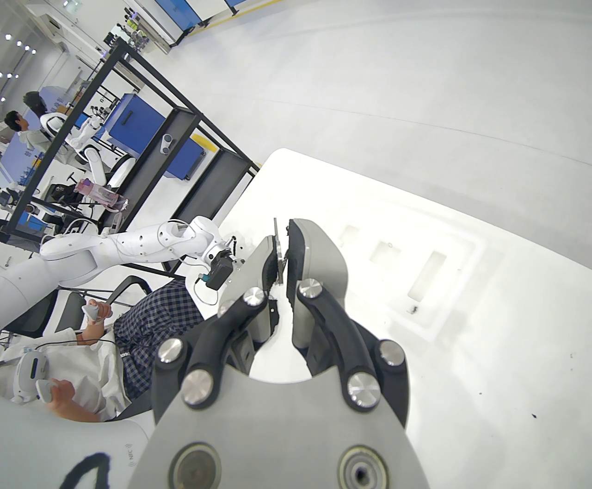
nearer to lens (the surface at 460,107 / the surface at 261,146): The surface at 460,107.
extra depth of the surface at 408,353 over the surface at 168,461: 34.7cm.
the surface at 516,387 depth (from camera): 30.0cm.
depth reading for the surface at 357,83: 165.6cm.
